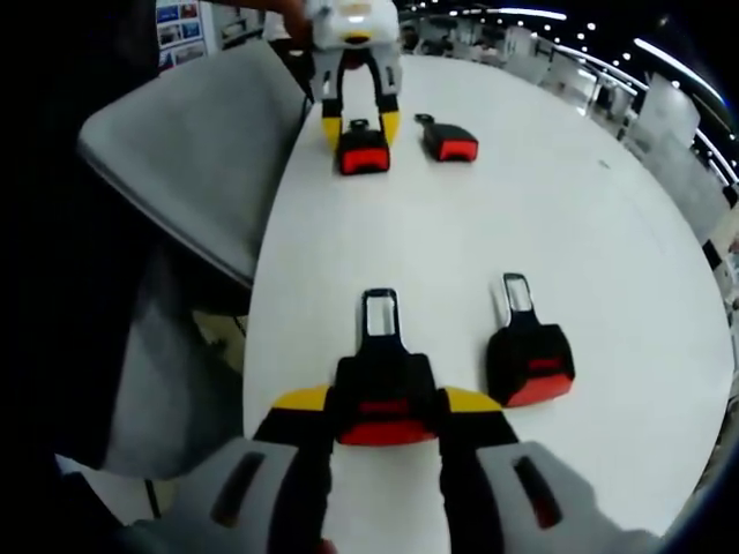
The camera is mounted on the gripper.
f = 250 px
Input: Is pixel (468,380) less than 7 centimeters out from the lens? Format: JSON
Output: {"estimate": false}
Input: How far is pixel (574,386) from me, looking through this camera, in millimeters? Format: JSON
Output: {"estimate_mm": 117}
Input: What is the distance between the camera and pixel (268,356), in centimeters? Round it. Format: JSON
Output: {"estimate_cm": 14}
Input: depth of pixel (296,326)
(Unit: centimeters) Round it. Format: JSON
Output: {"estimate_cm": 15}
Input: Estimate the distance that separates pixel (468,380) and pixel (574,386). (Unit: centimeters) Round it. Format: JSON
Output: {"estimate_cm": 9}
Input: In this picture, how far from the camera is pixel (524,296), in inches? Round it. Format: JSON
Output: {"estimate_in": 6}
